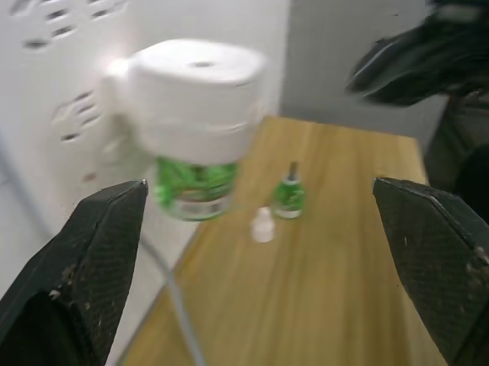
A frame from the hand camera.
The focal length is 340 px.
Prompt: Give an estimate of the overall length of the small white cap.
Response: Somewhere around 4.2 cm.

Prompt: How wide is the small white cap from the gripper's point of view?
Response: Probably around 2.8 cm.

